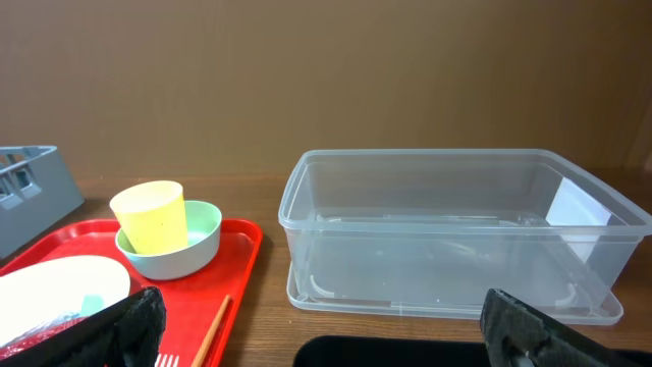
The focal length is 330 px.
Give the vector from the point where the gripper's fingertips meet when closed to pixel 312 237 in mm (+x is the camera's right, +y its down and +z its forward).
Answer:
(-9, 13, 197)

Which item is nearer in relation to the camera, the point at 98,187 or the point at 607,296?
the point at 607,296

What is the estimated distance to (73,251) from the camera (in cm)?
43.6

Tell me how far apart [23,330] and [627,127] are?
2.892ft

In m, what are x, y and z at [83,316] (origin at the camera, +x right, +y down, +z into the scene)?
(-0.241, 0.135, 0.329)

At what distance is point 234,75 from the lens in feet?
1.858

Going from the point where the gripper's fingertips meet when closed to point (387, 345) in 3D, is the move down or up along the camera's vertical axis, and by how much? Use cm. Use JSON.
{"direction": "down", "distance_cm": 8.7}

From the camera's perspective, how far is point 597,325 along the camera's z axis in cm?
29.9

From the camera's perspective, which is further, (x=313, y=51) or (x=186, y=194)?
(x=186, y=194)

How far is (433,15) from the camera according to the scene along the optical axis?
1.666 feet

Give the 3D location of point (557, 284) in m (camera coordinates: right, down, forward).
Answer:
(0.213, 0.093, 0.296)

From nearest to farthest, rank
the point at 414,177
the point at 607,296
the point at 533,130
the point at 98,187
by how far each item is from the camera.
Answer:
the point at 607,296, the point at 414,177, the point at 533,130, the point at 98,187

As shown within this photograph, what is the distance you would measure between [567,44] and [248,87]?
0.521 meters

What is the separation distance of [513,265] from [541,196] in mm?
177

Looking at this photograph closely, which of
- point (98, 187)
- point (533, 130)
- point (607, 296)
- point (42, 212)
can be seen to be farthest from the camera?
point (98, 187)

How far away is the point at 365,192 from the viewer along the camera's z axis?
1.501 feet

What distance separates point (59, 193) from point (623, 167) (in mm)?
971

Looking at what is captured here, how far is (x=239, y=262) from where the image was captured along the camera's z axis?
402 mm

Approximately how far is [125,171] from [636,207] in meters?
0.768

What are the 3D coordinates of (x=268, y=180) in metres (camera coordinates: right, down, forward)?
(-0.101, -0.003, 0.617)

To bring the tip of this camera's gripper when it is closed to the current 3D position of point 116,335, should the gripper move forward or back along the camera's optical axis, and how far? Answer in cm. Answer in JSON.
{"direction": "back", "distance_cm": 2.2}

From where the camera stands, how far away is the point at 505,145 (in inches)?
23.29

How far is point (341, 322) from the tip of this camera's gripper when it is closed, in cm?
24.6

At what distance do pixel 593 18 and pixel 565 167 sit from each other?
0.294 metres

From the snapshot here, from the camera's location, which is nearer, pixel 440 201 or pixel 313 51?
pixel 440 201

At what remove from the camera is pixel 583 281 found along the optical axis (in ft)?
0.958

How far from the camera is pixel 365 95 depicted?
0.568 m
